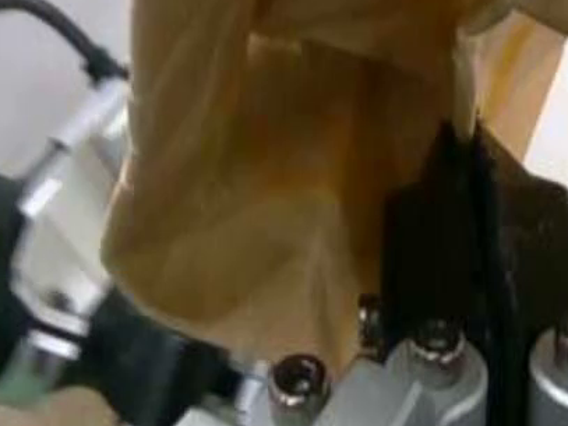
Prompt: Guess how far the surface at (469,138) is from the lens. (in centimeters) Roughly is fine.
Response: about 13 centimeters

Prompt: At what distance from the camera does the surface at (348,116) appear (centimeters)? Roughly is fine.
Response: about 14 centimeters

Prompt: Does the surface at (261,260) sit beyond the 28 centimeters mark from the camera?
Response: no

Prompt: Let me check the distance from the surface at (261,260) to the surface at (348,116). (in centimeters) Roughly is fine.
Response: about 3 centimeters

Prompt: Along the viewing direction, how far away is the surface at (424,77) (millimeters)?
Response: about 135 millimeters

